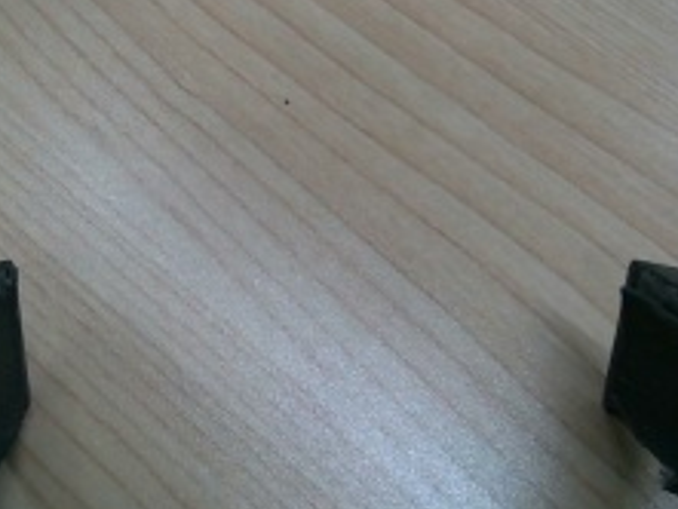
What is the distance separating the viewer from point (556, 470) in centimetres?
10.0

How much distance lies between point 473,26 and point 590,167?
3.8 cm

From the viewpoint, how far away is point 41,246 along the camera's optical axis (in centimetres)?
10.7

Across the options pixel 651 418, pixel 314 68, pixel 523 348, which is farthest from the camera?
pixel 314 68

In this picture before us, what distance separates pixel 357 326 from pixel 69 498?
5.0 cm

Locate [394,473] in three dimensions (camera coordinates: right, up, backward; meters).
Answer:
(0.008, -0.031, -0.097)

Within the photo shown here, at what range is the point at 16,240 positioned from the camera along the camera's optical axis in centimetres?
10.7

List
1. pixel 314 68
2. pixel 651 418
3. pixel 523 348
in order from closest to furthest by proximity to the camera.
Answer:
1. pixel 651 418
2. pixel 523 348
3. pixel 314 68

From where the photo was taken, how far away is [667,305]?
0.080 metres

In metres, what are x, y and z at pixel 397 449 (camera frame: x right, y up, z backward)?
(0.008, -0.028, -0.099)

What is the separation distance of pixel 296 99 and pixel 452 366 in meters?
0.057

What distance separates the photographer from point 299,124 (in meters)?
0.124

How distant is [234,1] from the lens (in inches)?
5.43

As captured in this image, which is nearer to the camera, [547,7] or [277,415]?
[277,415]

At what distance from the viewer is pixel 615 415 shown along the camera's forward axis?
0.344ft

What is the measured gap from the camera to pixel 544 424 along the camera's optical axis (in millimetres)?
103

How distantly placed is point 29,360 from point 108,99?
5.2 centimetres

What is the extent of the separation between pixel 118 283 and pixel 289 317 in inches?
1.13

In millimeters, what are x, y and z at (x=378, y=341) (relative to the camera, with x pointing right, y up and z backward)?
(6, -14, -106)

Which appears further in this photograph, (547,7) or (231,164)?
(547,7)

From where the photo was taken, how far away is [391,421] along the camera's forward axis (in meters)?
0.100

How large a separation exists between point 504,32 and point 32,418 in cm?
11.5

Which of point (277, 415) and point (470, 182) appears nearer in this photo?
point (277, 415)
